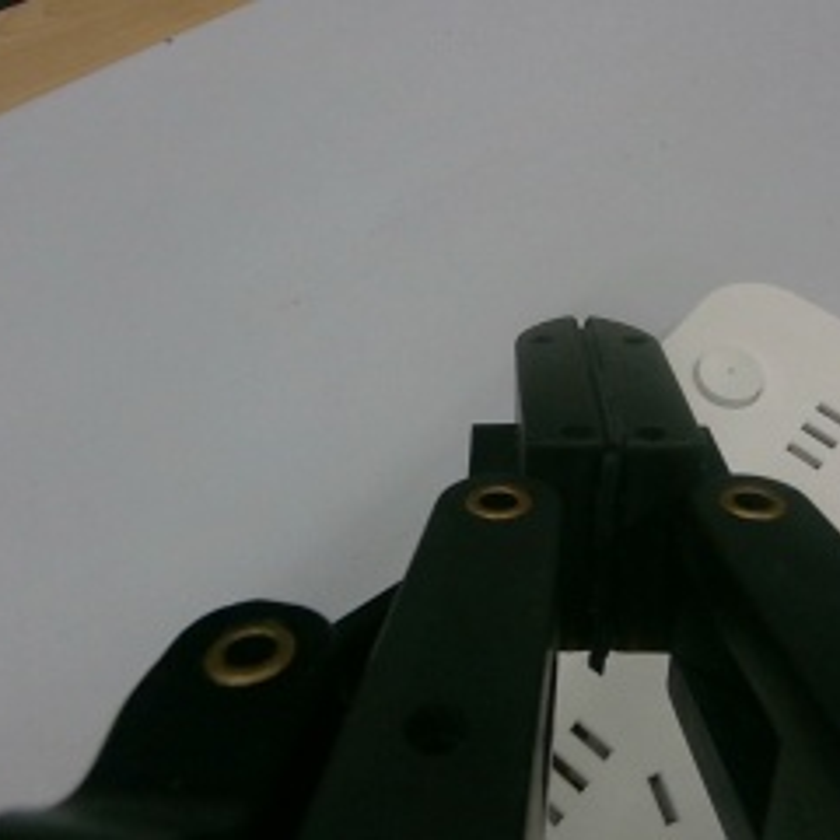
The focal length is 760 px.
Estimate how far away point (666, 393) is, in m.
0.095
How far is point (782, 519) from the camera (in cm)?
7.5
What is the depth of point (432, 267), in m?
0.222
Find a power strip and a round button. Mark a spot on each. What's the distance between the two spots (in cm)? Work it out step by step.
Power strip: at (831, 414), depth ~ 16.1 cm
Round button: at (726, 369), depth ~ 16.5 cm
Gap across the image ~ 2.4 cm
Depth gap = 16.5 - 16.1 = 0.4 cm
Total distance = sqrt(gap across the image**2 + depth gap**2) = sqrt(2.4**2 + 0.4**2) = 2.4 cm
